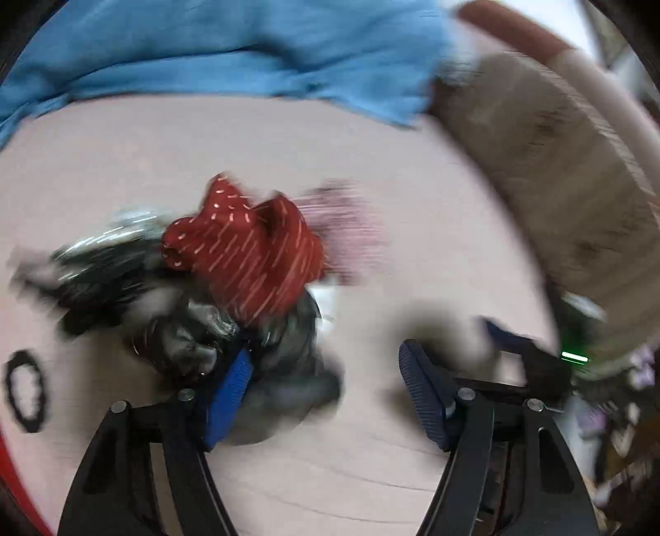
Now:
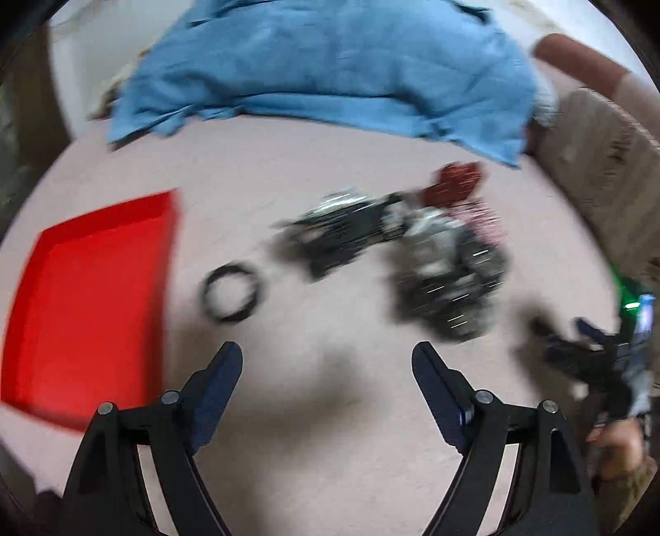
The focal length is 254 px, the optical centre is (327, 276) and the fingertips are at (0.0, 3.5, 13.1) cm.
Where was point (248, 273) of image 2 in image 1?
[32, 364]
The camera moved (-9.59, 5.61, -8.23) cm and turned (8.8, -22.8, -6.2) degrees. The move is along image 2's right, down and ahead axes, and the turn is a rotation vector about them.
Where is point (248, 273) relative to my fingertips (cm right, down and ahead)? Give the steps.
Same point in image 1: (32, 364)
Lens distortion: too large to triangulate
Depth by eye ~ 21.6 cm
Right of the camera ~ -7.0 cm
Down from the camera ~ -0.3 cm
From the fingertips = (right, down, depth) - fingertips = (-7.0, -0.3, 21.6) - (0.0, 3.5, 13.1) = (-7.0, -3.8, 8.5) cm
Is that point where the fingertips would close? no
